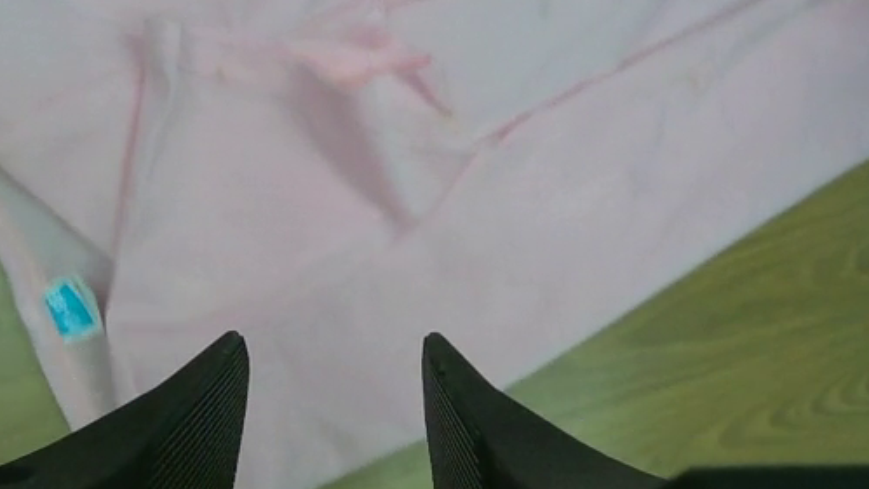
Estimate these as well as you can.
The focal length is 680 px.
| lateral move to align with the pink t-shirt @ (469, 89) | Right 6 centimeters |
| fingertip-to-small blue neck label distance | 17 centimeters |
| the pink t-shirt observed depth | 33 centimeters |
